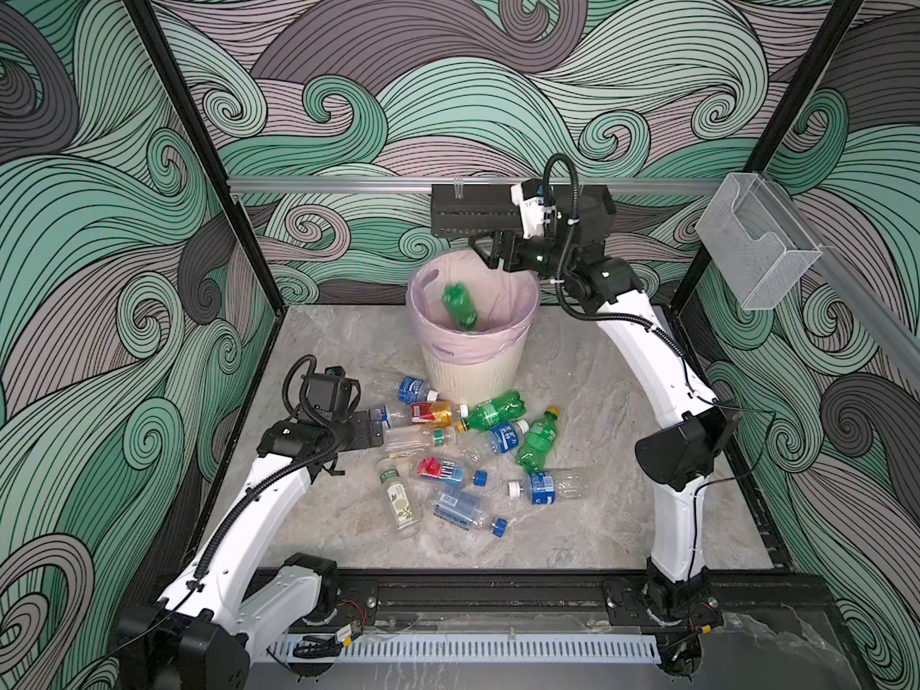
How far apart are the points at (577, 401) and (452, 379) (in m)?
0.332
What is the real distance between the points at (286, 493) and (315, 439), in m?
0.073
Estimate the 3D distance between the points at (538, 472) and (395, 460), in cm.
30.6
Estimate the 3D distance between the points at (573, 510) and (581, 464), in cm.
10.4
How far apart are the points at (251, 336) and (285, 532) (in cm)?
53.8
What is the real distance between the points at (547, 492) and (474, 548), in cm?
17.9
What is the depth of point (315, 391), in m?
0.607
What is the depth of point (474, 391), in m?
0.933
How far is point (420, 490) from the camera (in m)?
0.887
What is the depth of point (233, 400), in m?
1.041
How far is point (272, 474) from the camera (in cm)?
49.6
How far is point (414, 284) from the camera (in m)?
0.863
